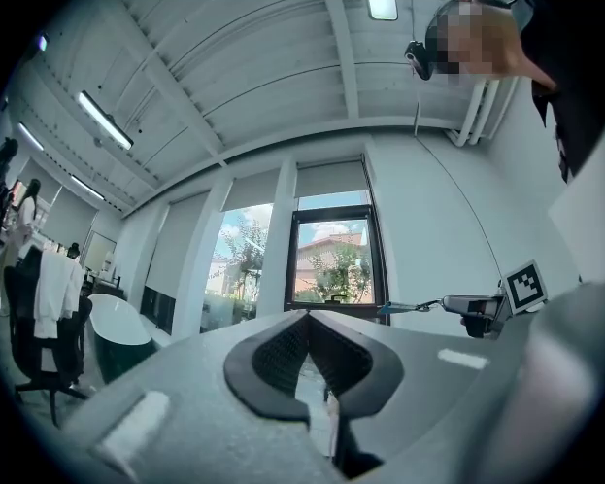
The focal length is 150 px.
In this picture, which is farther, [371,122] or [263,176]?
[263,176]

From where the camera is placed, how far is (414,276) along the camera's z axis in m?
0.727

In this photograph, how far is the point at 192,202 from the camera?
2047 millimetres

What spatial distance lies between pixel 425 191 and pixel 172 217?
11.546 ft

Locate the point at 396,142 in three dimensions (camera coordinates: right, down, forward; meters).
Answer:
(0.952, -1.013, 1.155)

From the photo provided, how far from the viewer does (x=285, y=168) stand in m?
1.337

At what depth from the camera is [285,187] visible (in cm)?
123.4

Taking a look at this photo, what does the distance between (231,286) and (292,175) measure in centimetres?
131.7

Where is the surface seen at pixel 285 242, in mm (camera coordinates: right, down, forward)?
(-143, 4, 1190)

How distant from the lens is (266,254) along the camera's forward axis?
101.3 cm

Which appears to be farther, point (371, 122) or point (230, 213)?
point (230, 213)

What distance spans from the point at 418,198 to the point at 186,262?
7.018 ft

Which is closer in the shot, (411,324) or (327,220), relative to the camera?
(411,324)

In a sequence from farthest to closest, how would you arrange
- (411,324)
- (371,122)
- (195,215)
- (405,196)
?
1. (195,215)
2. (371,122)
3. (405,196)
4. (411,324)

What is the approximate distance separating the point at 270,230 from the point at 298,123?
130.4 centimetres

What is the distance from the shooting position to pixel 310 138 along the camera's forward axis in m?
1.431

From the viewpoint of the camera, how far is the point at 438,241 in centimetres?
75.4

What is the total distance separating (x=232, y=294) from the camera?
139.0cm

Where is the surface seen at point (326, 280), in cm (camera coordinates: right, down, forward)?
(20.2, 32.1, 118.8)

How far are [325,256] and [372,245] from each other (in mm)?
404

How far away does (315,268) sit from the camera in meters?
1.252

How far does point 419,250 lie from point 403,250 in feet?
0.359

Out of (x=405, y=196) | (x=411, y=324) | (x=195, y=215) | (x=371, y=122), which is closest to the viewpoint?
(x=411, y=324)
